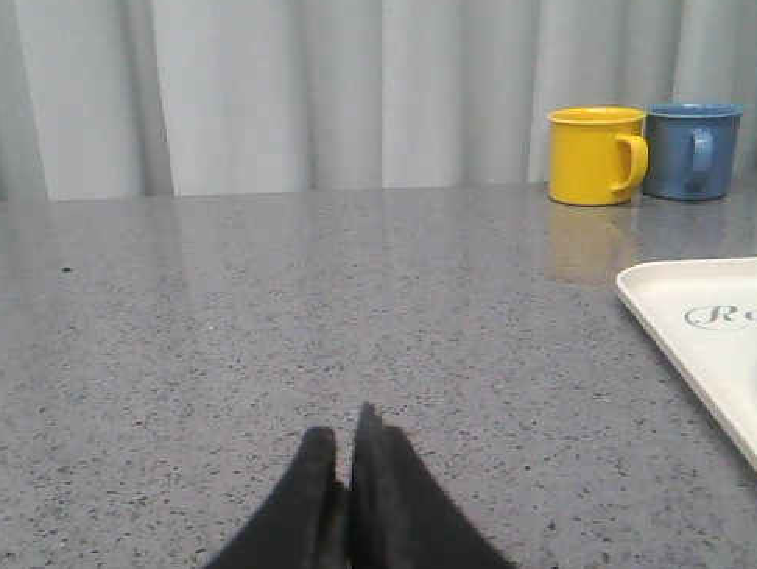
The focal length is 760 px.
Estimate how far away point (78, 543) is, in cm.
25.3
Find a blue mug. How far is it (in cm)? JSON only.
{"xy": [690, 137], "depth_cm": 58.8}
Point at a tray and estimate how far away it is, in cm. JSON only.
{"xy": [711, 311], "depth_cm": 39.7}
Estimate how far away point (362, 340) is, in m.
0.391
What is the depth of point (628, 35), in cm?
68.2
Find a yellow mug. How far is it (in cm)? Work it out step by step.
Pixel: (597, 142)
Endpoints: (552, 156), (647, 154)
Span in the image = sqrt((647 - 552)^2 + (156 - 154)^2) = 95 px
True span ≈ 7.4 cm
Distance from the camera = focal length * true span / span in the image = 760 * 7.4 / 95 = 59.2 cm
